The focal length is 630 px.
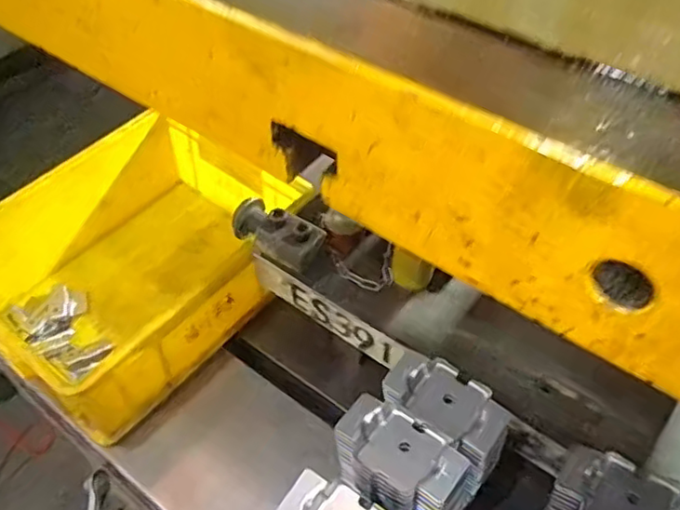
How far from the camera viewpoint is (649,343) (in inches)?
9.68

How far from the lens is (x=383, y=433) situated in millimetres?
461

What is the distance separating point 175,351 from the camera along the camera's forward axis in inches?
25.57

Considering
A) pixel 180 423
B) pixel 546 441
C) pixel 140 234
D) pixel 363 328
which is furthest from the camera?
pixel 140 234

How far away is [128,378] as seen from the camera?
0.592 meters

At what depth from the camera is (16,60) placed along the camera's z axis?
8.007ft

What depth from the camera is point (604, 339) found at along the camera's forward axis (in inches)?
10.15

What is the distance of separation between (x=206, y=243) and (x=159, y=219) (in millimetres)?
78

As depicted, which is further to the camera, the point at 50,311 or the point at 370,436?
the point at 50,311

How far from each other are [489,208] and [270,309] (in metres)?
0.549

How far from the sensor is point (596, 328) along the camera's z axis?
0.843 feet

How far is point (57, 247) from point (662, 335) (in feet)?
2.264

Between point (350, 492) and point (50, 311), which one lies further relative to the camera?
point (50, 311)

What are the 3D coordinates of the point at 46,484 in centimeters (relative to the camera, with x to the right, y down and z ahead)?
(-78.2, 61.2, 161.8)

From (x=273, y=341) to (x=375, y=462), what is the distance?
310 mm

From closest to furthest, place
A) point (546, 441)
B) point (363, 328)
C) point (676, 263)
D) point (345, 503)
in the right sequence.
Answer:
point (676, 263), point (345, 503), point (546, 441), point (363, 328)

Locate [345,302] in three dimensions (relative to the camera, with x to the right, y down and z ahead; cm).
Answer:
(0.5, 4.6, 60.2)

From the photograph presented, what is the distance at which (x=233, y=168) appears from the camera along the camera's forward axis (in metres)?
0.726

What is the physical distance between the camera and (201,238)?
2.665 feet

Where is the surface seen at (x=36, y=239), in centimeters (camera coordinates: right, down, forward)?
(-36.1, -1.8, 72.1)

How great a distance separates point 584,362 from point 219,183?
49.6 cm

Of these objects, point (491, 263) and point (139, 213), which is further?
point (139, 213)

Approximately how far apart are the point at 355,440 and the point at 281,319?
341 mm
